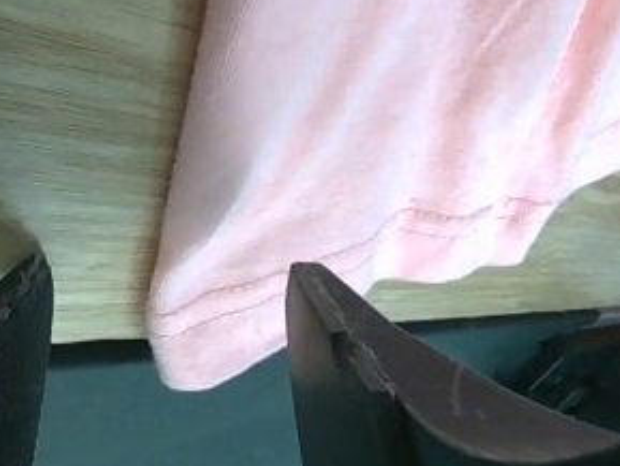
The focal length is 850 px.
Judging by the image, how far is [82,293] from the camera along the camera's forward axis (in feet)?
0.499

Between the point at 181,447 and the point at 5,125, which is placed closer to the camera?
the point at 5,125

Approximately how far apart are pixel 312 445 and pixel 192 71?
0.059 m

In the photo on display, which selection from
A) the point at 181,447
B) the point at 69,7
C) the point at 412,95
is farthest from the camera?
the point at 181,447

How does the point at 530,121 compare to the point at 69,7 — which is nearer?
the point at 69,7

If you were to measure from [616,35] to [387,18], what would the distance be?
63mm

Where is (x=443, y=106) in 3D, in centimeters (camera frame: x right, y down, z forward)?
(2.6, -2.5, 16.9)

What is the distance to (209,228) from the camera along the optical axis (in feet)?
0.490

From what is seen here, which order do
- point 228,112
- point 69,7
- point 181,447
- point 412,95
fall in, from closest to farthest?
point 69,7 < point 228,112 < point 412,95 < point 181,447

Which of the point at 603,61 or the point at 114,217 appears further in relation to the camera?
the point at 603,61

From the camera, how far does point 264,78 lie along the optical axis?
13.1 cm

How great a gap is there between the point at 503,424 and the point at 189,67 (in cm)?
7.4

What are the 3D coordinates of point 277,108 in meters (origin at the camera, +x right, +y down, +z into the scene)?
(-0.005, -0.020, 0.137)

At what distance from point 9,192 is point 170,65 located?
0.031 metres

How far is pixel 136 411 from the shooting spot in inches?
7.62

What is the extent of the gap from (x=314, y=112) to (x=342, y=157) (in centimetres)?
1.9

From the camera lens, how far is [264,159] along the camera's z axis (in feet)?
0.474

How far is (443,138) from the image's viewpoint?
0.176 m

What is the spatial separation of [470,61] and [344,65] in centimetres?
3.4

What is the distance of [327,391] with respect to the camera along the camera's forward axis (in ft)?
0.371

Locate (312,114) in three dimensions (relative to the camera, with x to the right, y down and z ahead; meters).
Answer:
(0.000, -0.020, 0.145)

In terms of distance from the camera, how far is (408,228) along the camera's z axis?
194mm

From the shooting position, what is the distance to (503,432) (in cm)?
7.7
